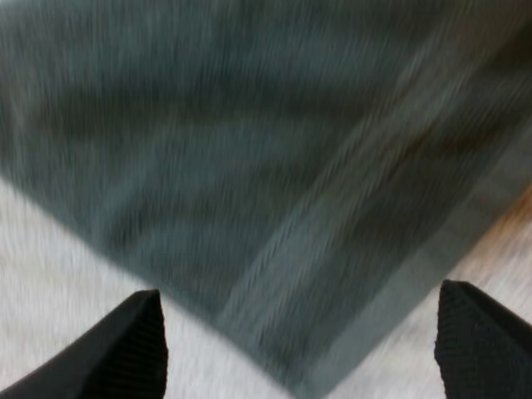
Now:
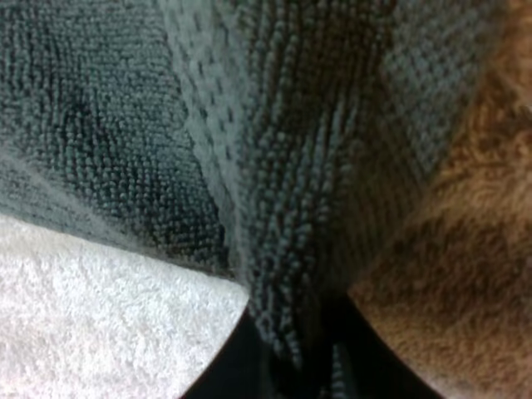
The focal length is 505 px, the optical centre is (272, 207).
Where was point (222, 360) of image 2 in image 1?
on the gripper
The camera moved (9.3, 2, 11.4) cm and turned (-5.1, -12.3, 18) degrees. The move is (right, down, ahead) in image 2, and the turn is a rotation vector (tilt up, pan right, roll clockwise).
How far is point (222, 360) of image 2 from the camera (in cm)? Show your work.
Match in image 1: it moves with the camera, so can't triangulate
Depth ≈ 7.4 cm
